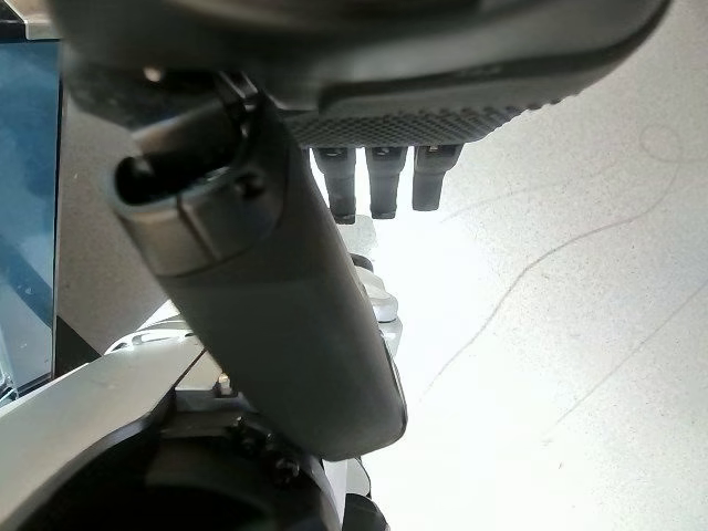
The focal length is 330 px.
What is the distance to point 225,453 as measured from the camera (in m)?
0.10

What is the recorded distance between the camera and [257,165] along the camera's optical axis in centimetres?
5.1

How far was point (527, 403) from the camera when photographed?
2.293ft

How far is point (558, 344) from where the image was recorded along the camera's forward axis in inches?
26.50

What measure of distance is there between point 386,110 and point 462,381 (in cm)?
72.9

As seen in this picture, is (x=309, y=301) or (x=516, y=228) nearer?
(x=309, y=301)

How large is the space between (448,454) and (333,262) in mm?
803

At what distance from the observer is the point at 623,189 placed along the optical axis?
625 millimetres

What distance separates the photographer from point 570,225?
2.104ft

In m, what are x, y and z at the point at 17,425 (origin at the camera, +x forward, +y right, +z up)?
(0.084, -0.085, -0.038)

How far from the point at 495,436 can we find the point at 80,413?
2.597 feet

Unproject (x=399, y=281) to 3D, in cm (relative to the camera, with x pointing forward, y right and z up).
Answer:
(69.8, 9.5, -1.0)

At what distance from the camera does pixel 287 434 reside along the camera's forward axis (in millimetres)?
92

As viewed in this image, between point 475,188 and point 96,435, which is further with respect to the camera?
point 475,188

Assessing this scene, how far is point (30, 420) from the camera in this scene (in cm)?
8.5

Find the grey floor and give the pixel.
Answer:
(575,332)

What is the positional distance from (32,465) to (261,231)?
0.07m

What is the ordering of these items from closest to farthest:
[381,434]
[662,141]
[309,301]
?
[309,301] → [381,434] → [662,141]
